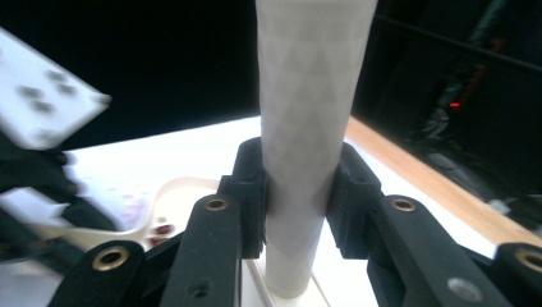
**Question:** Find the depth of the spot at pixel x=459, y=183. Answer in a sentence.
**Answer:** It's about 153.8 centimetres away.

**Question:** distance from camera to the brush at x=307, y=128? Tell me briefly.
**Answer:** 7.0 centimetres from the camera.

**Question:** Which one is less deep in the scene, the spot at pixel x=156, y=178 or the spot at pixel x=335, y=284? Answer in a sentence.
**Answer:** The spot at pixel x=335, y=284 is closest.

**Question:** Can you see whether the spot at pixel x=38, y=220 or the spot at pixel x=81, y=200 is farther from the camera? Answer in a sentence.
**Answer:** I'd go with the spot at pixel x=38, y=220.

